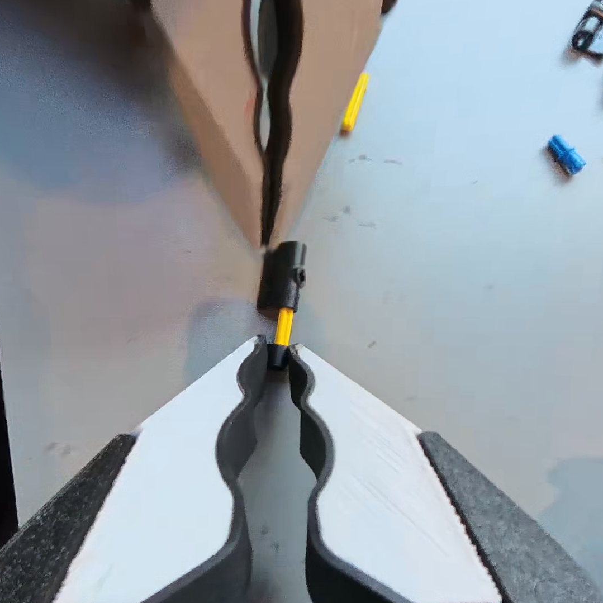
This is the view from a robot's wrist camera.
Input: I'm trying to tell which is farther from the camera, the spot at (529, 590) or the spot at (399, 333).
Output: the spot at (399, 333)
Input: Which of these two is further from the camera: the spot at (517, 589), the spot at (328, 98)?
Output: the spot at (328, 98)
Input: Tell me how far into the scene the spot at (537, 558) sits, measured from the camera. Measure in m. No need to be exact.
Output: 0.07 m
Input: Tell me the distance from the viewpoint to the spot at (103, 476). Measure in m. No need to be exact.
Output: 0.08 m
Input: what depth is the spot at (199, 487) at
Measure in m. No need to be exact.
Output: 0.08 m
